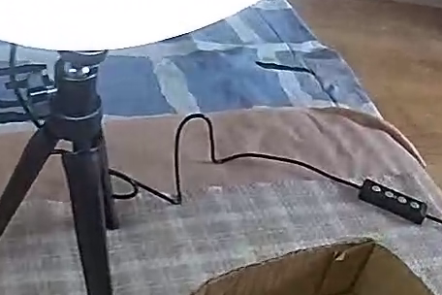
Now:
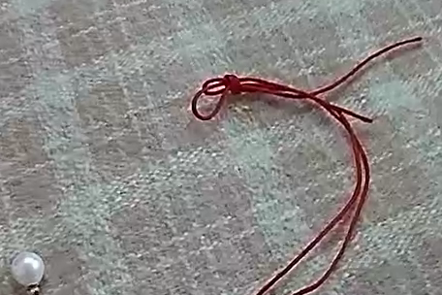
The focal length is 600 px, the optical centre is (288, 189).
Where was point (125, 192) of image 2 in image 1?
out of view
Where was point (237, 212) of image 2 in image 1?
out of view
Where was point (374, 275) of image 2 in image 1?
out of view
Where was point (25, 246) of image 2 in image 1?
out of view
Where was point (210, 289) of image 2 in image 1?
out of view
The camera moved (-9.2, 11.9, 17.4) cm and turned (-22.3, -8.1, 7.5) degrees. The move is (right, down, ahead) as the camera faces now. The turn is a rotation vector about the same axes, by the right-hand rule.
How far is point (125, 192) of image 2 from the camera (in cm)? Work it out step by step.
Same point in image 1: out of view, so can't triangulate
Depth ~ 14.9 cm
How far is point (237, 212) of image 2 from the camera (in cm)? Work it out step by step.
Same point in image 1: out of view, so can't triangulate
Depth ~ 15.0 cm
